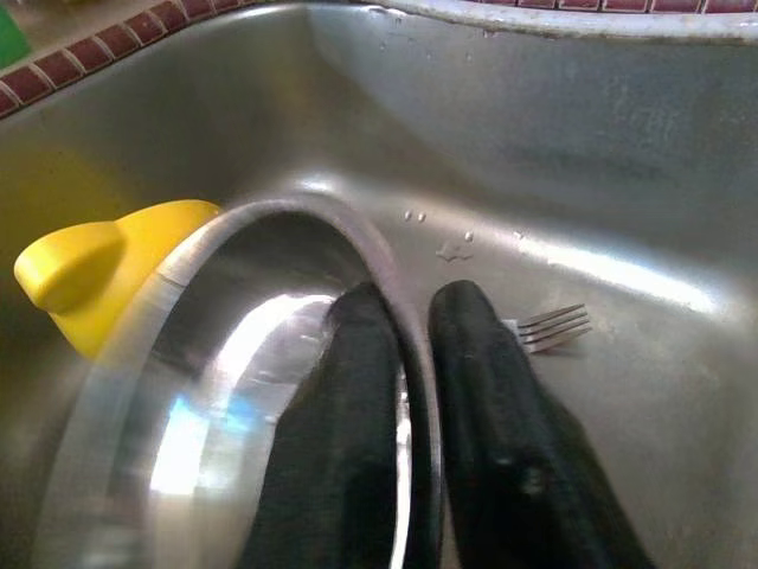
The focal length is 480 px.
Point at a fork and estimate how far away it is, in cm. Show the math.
Pixel: (551, 326)
Opposite edges: (544, 313), (552, 348)
Span in the image = √((552 - 544)² + (348 - 313)²) = 36 px
Real span ≈ 2.1 cm
Distance from the camera = focal length × real span / span in the image = 480 × 2.1 / 36 = 28.0 cm
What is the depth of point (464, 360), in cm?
7.2
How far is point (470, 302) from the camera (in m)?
0.087
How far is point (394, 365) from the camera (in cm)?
7.1
